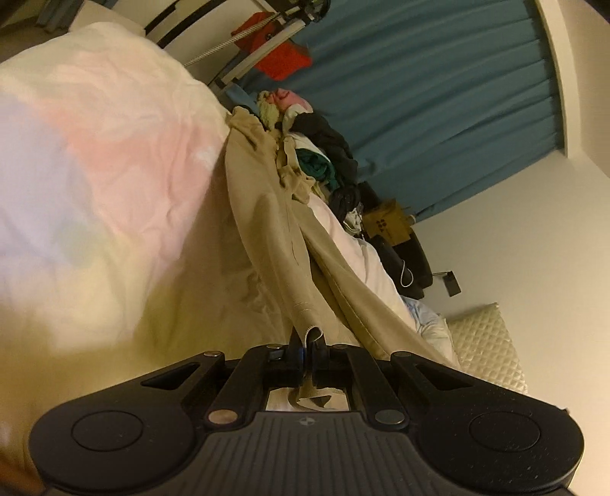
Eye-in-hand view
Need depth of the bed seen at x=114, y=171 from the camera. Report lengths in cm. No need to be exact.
Roughly 27 centimeters.

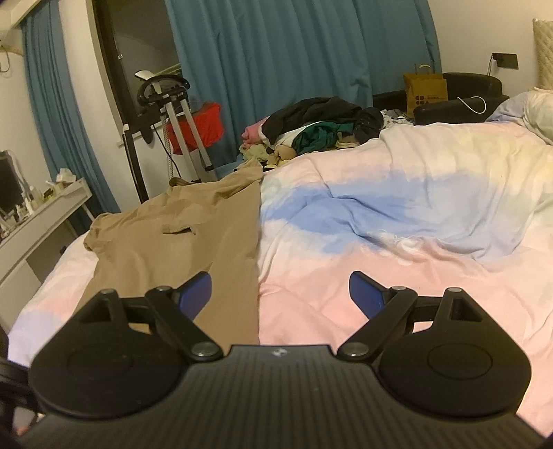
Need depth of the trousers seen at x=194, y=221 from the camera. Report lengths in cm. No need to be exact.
Roughly 51 centimeters.

